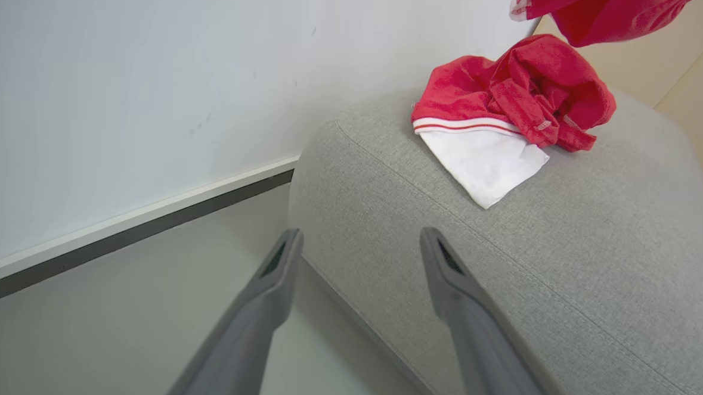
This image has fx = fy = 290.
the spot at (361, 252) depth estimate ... 36 centimeters.
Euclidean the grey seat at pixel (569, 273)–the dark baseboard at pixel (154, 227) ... 64 centimeters.
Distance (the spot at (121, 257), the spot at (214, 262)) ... 16 centimeters.
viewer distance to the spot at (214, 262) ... 55 centimeters.
